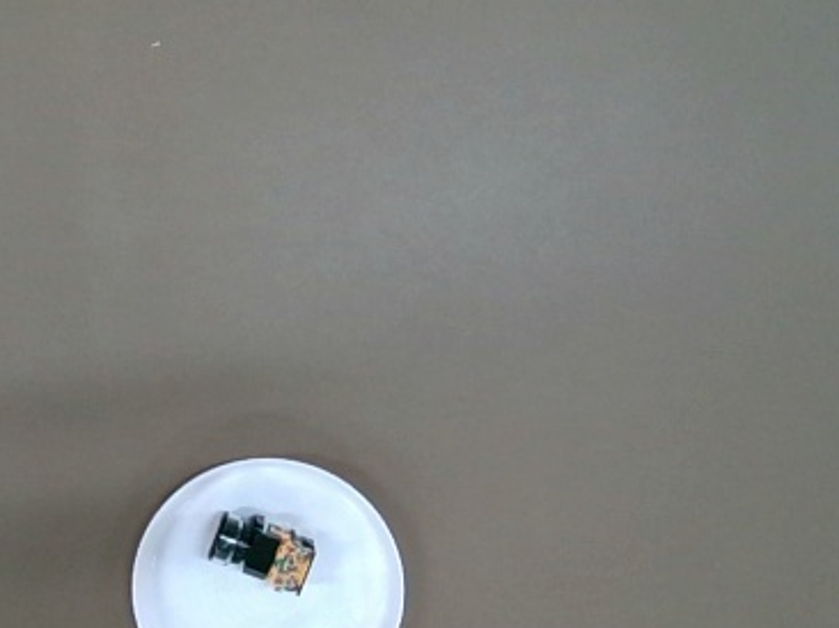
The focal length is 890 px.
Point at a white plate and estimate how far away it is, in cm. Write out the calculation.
Location: (209, 619)
Edges: (134, 590), (402, 590)
Apparent size = 402 − 134 = 268 px
Real size ≈ 18.3 cm
Depth = focal length × real size / apparent size = 890 × 18.3 / 268 = 60.8 cm
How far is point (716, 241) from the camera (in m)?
0.589
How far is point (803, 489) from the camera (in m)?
0.605
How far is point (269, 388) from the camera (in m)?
0.604
